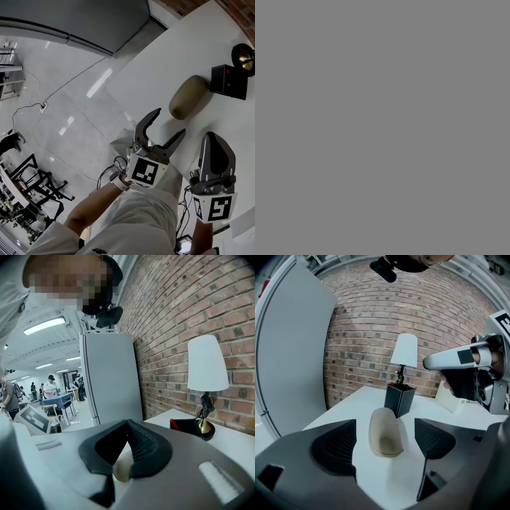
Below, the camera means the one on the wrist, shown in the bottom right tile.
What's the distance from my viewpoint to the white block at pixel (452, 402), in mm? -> Somewhere near 341 mm.
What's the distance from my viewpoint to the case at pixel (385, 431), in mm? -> Somewhere near 154 mm.
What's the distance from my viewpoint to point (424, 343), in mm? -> Somewhere near 477 mm.
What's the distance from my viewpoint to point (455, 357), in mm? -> Somewhere near 75 mm.
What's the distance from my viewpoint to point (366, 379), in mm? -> Somewhere near 612 mm.
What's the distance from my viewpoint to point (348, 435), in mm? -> Somewhere near 70 mm.
